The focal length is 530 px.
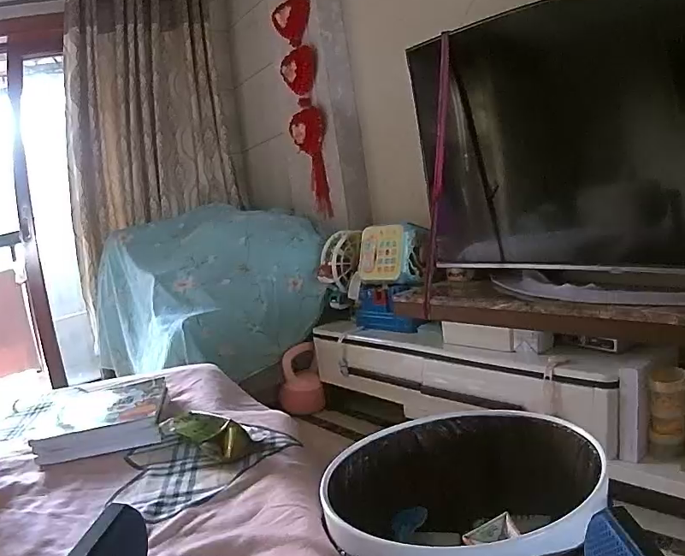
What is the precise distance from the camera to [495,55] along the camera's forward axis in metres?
1.34

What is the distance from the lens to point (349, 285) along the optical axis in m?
1.91

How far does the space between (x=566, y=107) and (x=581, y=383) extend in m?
0.69

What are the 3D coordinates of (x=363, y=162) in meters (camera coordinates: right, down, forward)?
(0.084, -0.472, 2.124)

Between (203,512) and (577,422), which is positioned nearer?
(203,512)

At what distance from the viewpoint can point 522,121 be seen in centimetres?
132.6

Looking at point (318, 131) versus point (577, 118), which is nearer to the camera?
point (577, 118)

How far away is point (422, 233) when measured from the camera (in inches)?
68.25

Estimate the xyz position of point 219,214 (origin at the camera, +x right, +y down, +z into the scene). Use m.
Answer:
(-0.582, -0.311, 2.457)

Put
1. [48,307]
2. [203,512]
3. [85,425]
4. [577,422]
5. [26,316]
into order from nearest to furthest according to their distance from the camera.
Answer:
[203,512], [85,425], [577,422], [48,307], [26,316]

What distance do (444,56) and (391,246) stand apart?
64.4 cm

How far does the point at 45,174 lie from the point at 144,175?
1.780 feet

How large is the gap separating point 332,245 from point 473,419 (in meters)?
1.54

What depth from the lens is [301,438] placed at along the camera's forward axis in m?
0.52

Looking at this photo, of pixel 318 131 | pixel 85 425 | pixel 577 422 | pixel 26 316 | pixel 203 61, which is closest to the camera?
pixel 85 425

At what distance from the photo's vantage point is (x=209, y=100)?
9.053 ft

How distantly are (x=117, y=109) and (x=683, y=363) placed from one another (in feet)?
8.69

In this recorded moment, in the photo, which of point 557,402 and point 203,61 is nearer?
point 557,402

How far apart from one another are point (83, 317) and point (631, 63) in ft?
8.47

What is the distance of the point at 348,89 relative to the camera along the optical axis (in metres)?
2.09

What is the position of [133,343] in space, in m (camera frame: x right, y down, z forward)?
(-0.880, 0.254, 2.089)

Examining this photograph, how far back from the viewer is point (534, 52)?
123.9cm

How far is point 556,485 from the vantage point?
0.38 metres
